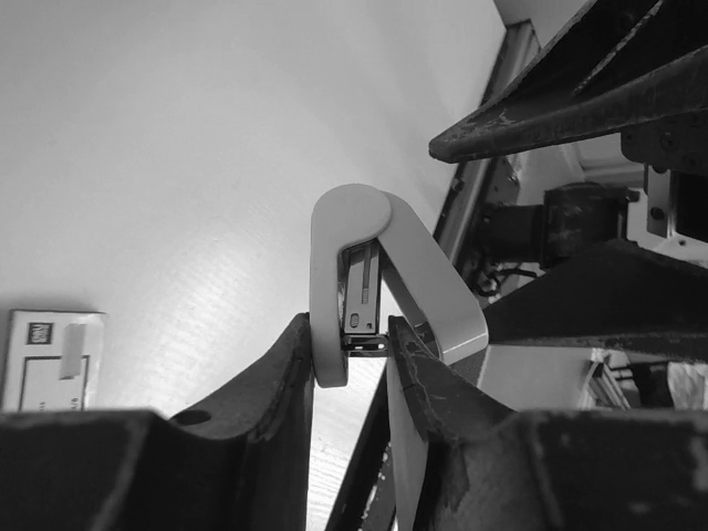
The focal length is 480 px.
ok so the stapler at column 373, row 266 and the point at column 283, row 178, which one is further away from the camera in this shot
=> The point at column 283, row 178.
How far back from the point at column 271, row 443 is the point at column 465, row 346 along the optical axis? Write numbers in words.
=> Seven centimetres.
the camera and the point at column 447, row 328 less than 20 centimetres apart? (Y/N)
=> Y.
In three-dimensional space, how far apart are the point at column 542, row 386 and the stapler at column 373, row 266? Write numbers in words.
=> Sixty-two centimetres.
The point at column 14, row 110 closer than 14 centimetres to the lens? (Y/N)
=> N.
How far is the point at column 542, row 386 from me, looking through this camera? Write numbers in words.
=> Sixty-eight centimetres.
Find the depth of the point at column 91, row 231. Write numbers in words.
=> Twenty-four centimetres.
